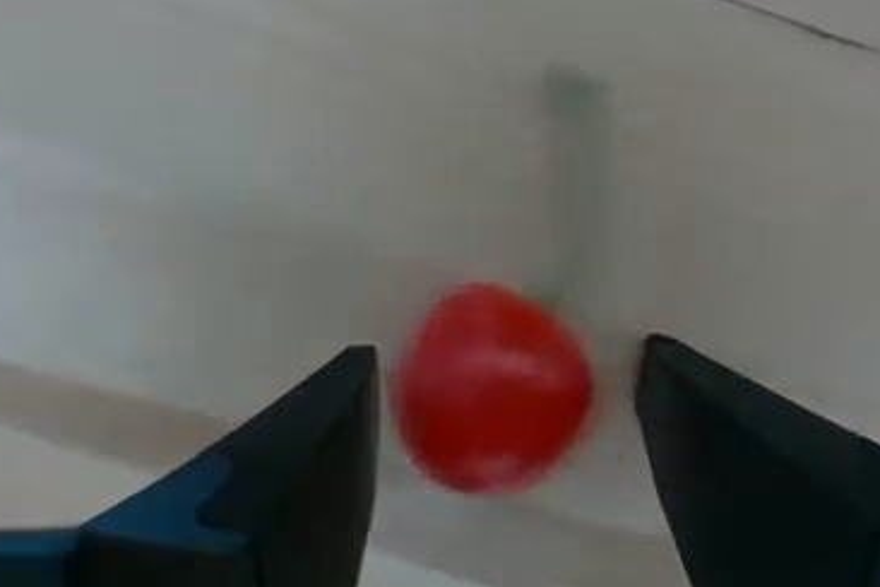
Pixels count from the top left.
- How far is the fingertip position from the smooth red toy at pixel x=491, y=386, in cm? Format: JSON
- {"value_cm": 1.1}
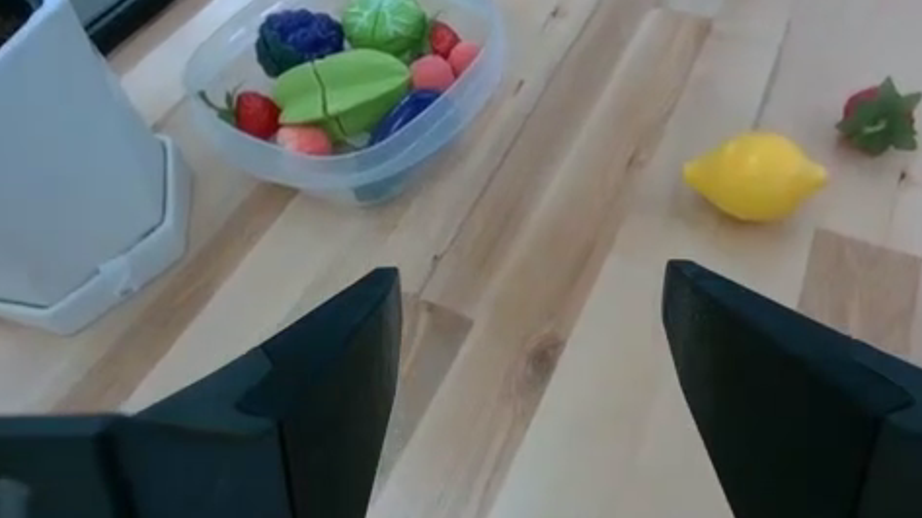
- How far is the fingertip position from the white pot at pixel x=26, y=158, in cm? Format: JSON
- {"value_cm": 24.4}
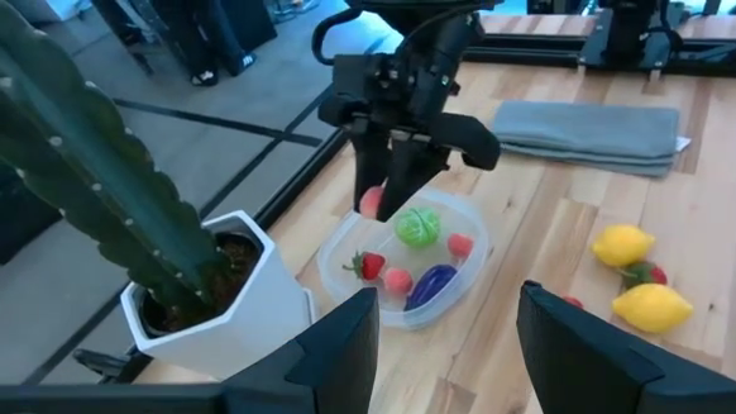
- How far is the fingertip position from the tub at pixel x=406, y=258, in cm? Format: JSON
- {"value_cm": 38.1}
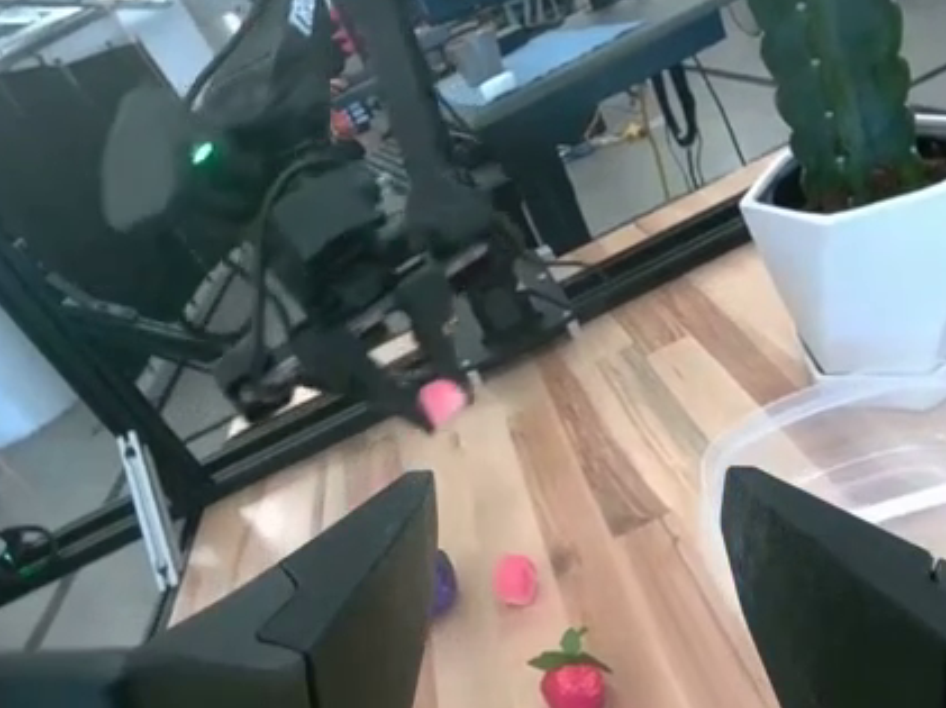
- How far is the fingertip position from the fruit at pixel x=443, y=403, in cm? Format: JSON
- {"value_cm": 29.3}
